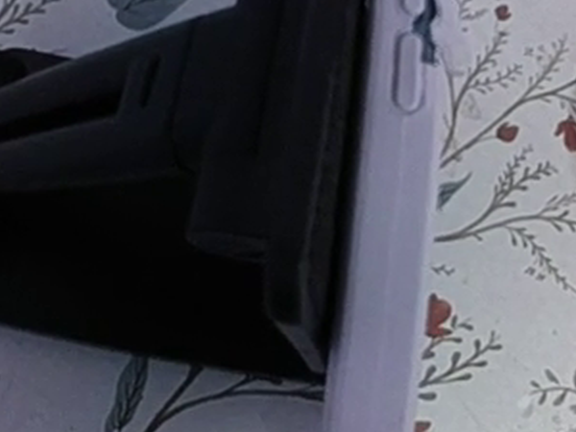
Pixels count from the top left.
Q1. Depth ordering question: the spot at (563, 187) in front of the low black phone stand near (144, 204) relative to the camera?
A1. no

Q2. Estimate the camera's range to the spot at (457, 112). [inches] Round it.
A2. Approximately 7in.

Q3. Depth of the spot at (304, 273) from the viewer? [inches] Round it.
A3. The spot at (304, 273) sits about 3in away.

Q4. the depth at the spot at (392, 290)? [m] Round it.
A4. 0.08m, roughly.

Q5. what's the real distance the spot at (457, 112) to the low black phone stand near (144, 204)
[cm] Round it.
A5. About 9cm apart.

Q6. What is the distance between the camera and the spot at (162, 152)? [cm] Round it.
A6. I'd say 9cm.

